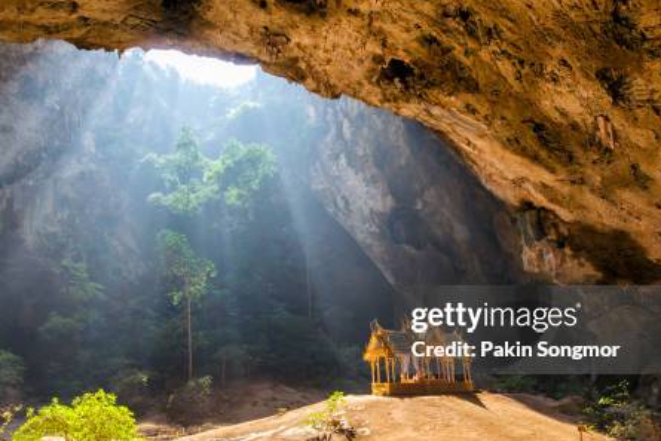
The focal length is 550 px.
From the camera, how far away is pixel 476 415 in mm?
14737

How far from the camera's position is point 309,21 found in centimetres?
1172

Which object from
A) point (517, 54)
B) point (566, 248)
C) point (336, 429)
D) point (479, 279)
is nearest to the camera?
point (517, 54)

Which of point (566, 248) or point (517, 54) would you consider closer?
point (517, 54)

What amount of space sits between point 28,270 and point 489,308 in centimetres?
2619

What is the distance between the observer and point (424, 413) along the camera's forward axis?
14.3 meters

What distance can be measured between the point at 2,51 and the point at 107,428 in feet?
68.0

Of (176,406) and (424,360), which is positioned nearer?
(424,360)

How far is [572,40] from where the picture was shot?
9811 millimetres

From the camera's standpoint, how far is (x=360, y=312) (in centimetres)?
3734

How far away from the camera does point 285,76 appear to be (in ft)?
46.7

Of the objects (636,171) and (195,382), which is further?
(195,382)

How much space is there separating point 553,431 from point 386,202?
19.2 metres

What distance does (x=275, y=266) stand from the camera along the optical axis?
36.9 metres

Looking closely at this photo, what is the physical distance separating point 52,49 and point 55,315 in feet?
49.6

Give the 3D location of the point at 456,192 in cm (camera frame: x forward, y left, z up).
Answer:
(2872, -654, 146)

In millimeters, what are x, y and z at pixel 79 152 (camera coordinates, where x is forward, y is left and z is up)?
(36016, 16755, 4549)

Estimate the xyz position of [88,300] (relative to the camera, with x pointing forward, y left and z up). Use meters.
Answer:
(30.26, 13.63, -4.52)

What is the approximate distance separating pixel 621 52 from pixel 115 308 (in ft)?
96.4

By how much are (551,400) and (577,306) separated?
14.2ft

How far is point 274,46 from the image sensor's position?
12.9 m

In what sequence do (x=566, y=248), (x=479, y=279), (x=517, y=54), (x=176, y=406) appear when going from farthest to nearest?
1. (x=479, y=279)
2. (x=176, y=406)
3. (x=566, y=248)
4. (x=517, y=54)

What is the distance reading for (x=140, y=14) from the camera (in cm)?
1176
